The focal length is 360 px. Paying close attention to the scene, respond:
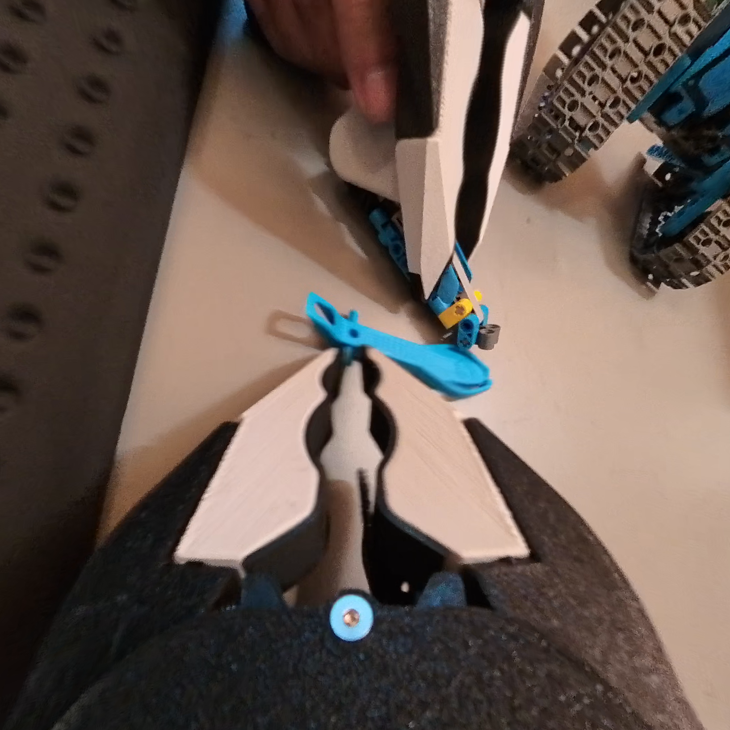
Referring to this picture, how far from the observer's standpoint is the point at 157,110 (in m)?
0.140

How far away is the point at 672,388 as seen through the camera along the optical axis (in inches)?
9.79

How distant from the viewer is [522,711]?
4.1cm

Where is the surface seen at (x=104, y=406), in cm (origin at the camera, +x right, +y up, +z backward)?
(-8.5, -1.4, -11.4)

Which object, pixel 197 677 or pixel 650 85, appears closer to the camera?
pixel 197 677

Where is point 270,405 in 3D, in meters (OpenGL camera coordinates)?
(-0.027, -0.012, -0.099)

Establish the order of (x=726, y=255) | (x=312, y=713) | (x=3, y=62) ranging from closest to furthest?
(x=312, y=713)
(x=3, y=62)
(x=726, y=255)

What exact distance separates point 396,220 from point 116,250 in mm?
111

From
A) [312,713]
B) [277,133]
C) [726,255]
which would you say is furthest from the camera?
[726,255]

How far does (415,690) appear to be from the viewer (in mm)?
42

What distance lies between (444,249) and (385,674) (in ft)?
0.464

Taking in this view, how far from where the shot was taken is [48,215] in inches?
4.46

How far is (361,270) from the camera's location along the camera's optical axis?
17.7cm

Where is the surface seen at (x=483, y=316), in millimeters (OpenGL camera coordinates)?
(56, 23, -176)

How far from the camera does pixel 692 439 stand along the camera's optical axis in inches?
9.62

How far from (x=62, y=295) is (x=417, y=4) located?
0.429 feet

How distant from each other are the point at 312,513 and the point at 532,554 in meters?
0.041

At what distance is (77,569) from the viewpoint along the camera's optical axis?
0.335ft

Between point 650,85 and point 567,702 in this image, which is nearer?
point 567,702

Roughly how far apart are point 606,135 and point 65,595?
309mm

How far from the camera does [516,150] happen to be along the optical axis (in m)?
0.230

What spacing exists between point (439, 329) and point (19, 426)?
16.5cm
